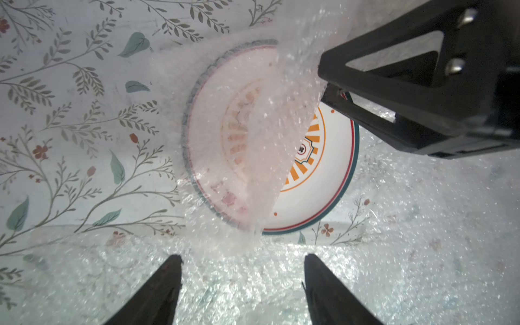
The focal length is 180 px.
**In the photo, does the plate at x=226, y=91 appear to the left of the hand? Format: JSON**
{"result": true}

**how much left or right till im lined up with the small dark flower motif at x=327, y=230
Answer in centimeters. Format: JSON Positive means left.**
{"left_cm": -8.9}

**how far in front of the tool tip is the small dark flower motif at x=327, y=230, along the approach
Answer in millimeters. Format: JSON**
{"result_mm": 84}

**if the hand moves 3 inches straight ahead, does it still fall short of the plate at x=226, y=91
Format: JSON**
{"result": true}

